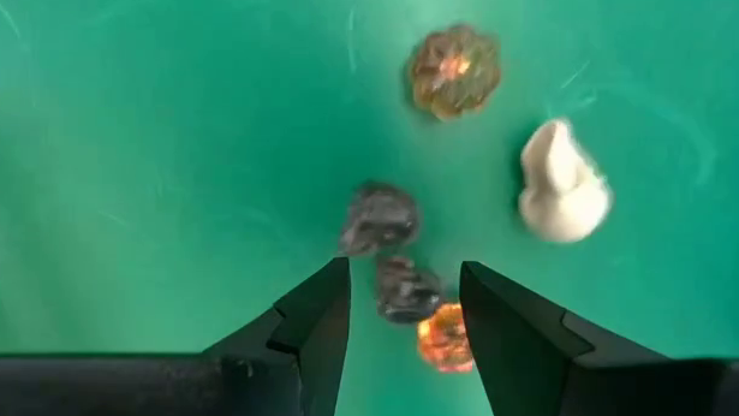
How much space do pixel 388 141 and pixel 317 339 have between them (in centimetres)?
6.1

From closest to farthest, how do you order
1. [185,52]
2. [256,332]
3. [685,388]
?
[685,388] → [256,332] → [185,52]

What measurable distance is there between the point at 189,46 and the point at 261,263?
0.209ft

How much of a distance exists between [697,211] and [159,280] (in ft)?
0.554

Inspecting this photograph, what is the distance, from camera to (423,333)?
0.414 ft

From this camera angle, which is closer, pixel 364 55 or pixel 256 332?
pixel 256 332

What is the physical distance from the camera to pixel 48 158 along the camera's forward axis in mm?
107

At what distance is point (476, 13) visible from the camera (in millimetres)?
104

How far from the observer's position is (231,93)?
0.106 m

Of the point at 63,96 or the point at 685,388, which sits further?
the point at 63,96

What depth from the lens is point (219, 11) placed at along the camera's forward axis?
0.101 meters

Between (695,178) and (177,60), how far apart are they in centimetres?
15.6

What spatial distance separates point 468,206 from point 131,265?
10.2cm

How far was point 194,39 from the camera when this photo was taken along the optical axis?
0.337ft

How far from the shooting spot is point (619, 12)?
10.6 cm

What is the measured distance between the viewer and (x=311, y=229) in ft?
0.384

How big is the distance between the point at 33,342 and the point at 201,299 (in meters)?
0.055

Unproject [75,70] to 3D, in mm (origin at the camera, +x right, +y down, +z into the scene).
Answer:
(-78, -36, 103)

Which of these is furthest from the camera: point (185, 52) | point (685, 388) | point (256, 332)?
point (185, 52)

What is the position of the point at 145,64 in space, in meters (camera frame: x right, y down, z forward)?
(-0.060, -0.038, 0.103)

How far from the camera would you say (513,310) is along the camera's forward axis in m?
0.072

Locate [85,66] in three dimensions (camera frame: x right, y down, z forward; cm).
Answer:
(-7.5, -3.7, 10.3)

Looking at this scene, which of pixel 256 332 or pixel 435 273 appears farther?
pixel 435 273
